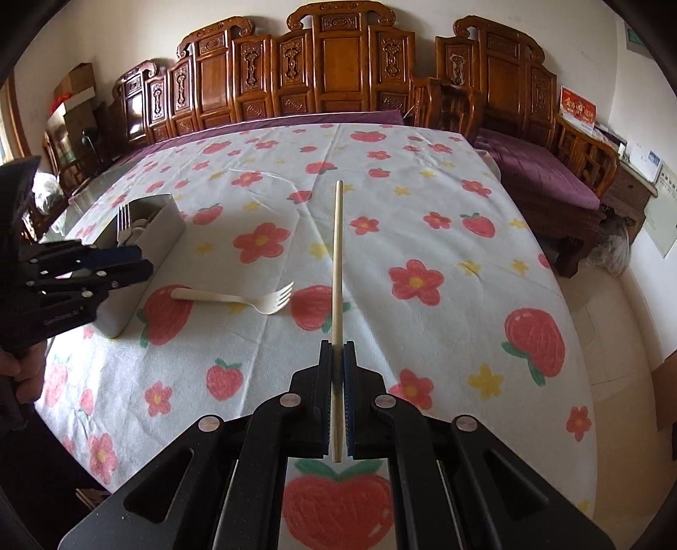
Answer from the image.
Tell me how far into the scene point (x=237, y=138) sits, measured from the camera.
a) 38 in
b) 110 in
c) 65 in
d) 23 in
d
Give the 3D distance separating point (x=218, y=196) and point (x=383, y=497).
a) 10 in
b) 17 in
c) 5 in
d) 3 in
b
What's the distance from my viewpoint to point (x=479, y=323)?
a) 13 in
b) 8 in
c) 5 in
b
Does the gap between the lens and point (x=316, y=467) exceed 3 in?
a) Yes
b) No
a
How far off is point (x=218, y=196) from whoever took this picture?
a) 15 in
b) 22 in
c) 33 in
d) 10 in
a
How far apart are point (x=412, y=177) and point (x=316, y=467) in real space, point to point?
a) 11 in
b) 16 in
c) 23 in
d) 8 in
b
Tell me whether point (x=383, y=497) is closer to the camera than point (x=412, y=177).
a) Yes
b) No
a
